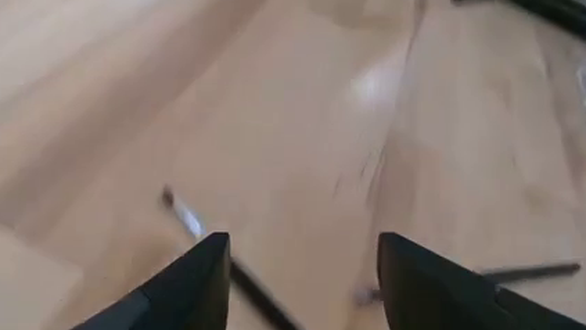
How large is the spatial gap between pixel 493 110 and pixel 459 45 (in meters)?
0.090

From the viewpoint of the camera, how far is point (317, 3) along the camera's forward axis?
358 mm

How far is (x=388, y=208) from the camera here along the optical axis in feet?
0.740

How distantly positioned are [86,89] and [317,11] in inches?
7.90

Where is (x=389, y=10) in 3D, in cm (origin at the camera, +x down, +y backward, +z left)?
(-13.6, -40.3, -8.4)

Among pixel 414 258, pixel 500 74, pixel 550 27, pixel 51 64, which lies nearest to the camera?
pixel 414 258

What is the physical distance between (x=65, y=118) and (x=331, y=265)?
0.129 m

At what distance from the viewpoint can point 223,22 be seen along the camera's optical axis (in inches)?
11.25

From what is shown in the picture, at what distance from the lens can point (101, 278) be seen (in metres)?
0.147

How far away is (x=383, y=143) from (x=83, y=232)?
168mm

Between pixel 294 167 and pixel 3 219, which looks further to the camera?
pixel 294 167

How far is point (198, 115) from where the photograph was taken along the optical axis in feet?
0.719

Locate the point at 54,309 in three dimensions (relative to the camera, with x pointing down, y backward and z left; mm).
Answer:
(46, -135, 75)

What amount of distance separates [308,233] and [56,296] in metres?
0.101

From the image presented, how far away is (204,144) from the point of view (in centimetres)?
20.7

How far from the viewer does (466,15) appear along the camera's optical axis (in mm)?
466

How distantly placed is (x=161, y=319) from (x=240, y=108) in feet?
0.587

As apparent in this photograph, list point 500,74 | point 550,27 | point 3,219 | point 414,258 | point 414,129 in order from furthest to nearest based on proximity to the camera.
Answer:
point 550,27, point 500,74, point 414,129, point 3,219, point 414,258

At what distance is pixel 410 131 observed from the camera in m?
0.282

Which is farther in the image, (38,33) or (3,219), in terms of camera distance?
(38,33)

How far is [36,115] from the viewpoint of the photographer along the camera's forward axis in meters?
0.182

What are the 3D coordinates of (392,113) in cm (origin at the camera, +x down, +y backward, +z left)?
(-3.3, -28.8, -6.2)

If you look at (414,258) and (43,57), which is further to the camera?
(43,57)
